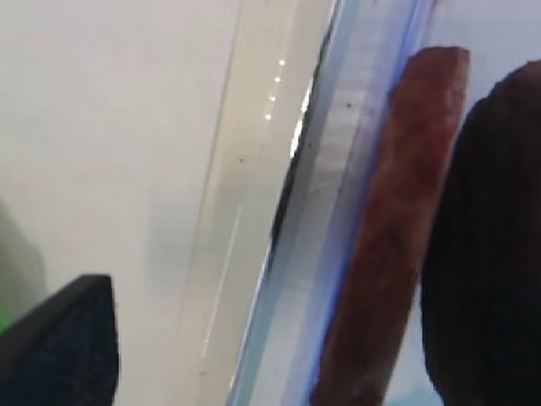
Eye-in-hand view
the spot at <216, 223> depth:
210 millimetres.
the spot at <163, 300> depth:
216 millimetres.
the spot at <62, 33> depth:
197 millimetres.
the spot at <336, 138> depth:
206 millimetres.
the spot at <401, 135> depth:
124 millimetres.
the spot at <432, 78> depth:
129 millimetres.
